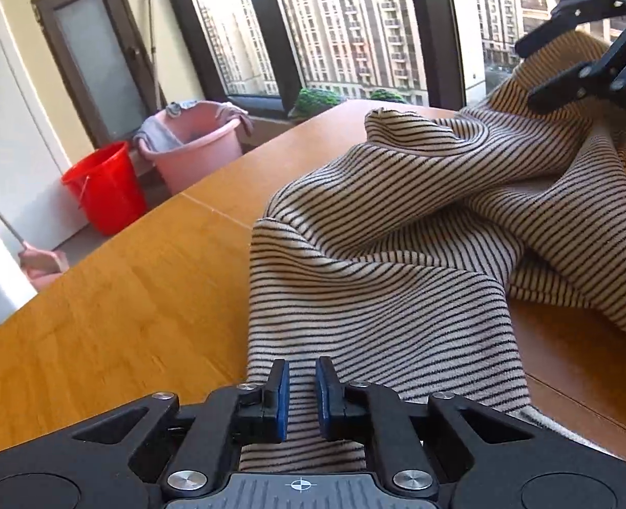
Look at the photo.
* **pixel of the orange-brown table:** 103,307
* **closer to camera (the point at 52,113 vs the point at 353,423):** The point at 353,423.
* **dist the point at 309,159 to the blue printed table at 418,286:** Not in view.
* **camera depth of the point at 138,210:** 154.5 cm.
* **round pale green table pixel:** No round pale green table in this image.
